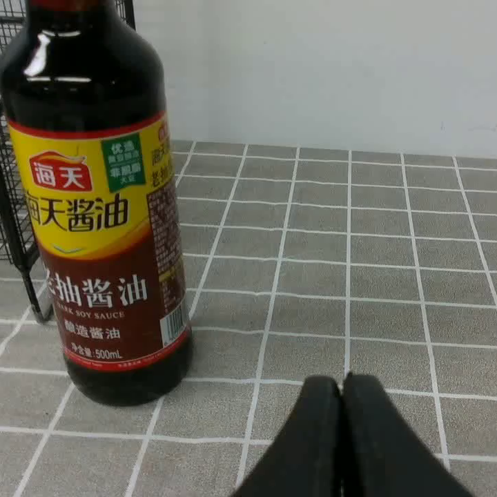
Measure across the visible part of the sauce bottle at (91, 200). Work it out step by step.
True span: about 5.8 cm
Edge pixels: (27, 208), (174, 191)
Span in pixels = sqrt((174 - 27)^2 + (208 - 191)^2) = 148 px
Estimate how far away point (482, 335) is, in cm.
38.0
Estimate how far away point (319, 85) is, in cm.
56.1
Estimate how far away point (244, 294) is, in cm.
40.6
